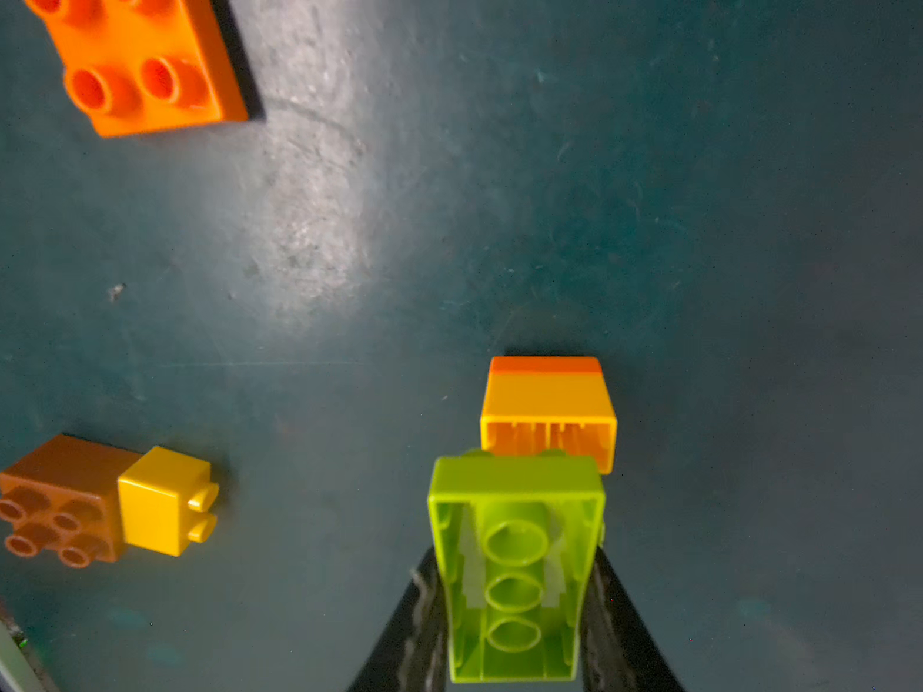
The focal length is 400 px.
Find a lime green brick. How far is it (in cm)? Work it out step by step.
Pixel: (516, 512)
Edge pixels: (438, 566), (591, 566)
Size in pixels = 591 - 438 = 153 px
Real size: about 3.1 cm
Distance from the camera = focal length * real size / size in pixels = 400 * 3.1 / 153 = 8.1 cm
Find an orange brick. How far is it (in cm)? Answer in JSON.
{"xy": [148, 67], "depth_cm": 8.7}
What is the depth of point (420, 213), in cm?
11.1
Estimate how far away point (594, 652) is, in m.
0.080
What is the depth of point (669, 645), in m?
0.185
